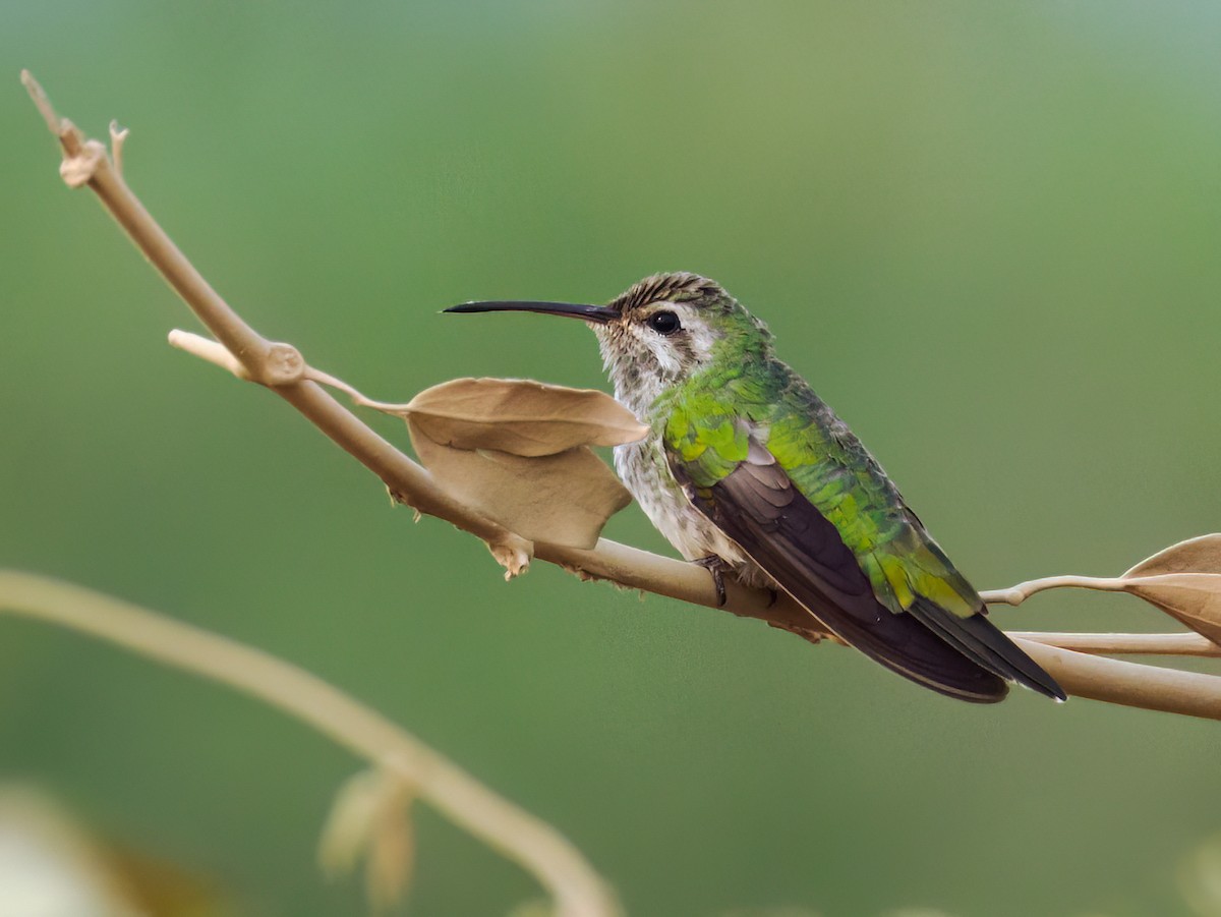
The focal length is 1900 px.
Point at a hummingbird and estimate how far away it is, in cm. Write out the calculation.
Location: (782, 488)
Edge pixels: (475, 301), (1061, 697)
Size in pixels = sqrt((1061 - 475)^2 + (697 - 301)^2) = 707 px
Physical size ≈ 9.4 cm
Distance from the camera = focal length * physical size / size in pixels = 1900 * 9.4 / 707 = 25.3 cm
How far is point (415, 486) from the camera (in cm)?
16.8
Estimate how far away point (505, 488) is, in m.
0.17
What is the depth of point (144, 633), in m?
0.21
